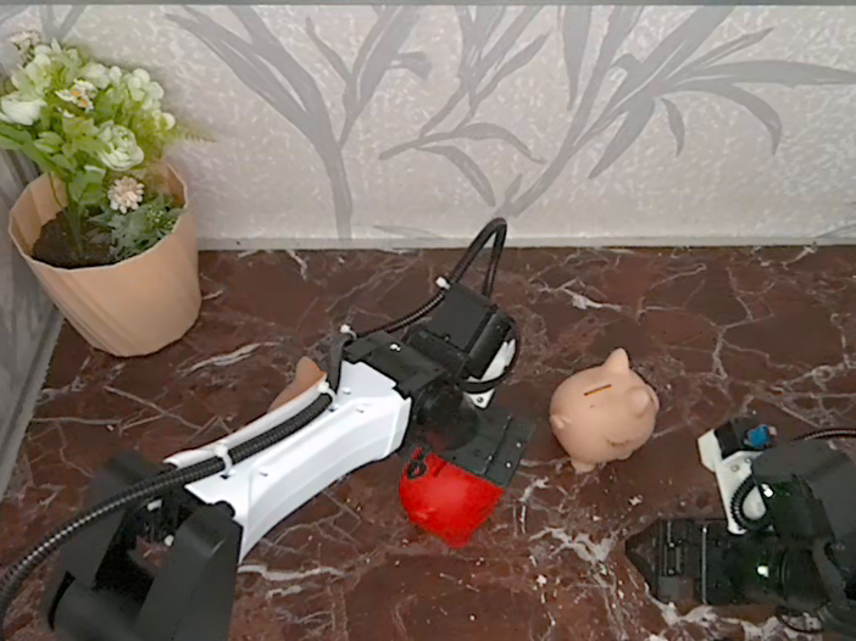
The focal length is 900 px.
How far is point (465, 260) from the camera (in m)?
0.747
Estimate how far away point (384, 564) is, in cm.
94.1
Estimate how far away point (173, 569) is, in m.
0.481
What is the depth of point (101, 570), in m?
0.502
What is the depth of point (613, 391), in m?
0.959
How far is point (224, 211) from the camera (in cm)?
122.9
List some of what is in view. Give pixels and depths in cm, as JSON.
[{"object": "terracotta pot with flowers", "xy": [110, 227], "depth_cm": 101.1}, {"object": "pale pink piggy bank", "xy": [599, 414], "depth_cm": 95.8}]
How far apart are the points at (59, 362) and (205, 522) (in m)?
0.722
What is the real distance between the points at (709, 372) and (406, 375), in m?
0.568
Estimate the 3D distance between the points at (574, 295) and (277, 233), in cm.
42.7
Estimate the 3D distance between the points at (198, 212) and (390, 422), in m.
0.712
